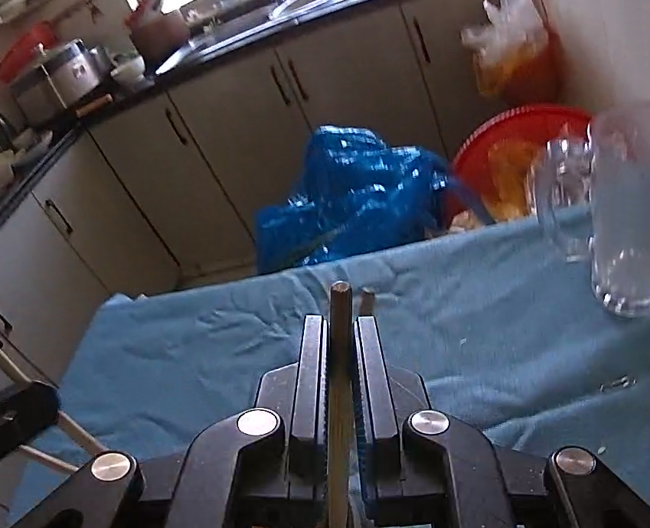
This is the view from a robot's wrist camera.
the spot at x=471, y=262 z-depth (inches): 17.2
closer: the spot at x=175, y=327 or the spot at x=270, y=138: spot at x=175, y=327
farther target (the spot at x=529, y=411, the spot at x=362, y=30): spot at x=362, y=30
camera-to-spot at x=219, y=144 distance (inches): 56.3
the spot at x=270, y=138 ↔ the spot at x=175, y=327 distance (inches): 38.8
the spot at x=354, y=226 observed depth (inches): 25.7
